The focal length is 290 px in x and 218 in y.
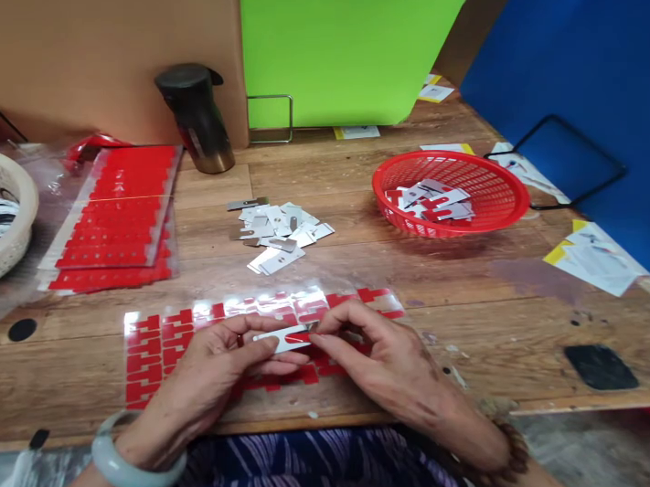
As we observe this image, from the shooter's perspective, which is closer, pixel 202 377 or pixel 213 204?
pixel 202 377

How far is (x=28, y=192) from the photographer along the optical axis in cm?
28.3

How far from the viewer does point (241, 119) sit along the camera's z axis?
0.442 m

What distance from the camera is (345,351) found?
0.786 feet

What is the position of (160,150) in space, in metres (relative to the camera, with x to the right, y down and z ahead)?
(-0.295, -0.225, 0.458)

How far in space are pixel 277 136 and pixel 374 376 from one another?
1.662 ft

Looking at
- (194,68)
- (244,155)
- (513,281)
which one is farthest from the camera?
(244,155)

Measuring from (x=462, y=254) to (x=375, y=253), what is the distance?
108 mm

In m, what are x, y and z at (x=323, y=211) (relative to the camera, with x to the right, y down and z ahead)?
(-0.004, -0.063, 0.432)

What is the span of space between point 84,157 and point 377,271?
60.4 centimetres

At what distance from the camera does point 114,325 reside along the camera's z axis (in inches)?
11.90

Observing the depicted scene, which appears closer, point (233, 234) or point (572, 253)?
point (233, 234)

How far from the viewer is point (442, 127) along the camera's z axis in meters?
0.578

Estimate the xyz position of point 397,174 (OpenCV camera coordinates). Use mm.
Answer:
(101, -132, 444)

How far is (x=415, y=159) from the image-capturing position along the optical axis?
1.431 ft

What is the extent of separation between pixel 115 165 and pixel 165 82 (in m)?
0.246

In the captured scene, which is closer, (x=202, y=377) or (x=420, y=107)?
(x=202, y=377)

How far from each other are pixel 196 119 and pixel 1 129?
0.381m

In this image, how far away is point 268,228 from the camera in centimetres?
39.2

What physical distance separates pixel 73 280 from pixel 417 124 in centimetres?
67.3

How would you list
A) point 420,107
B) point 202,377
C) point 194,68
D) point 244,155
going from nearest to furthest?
point 202,377, point 194,68, point 244,155, point 420,107

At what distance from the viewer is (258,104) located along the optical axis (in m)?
0.498

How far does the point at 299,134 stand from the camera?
54.0cm
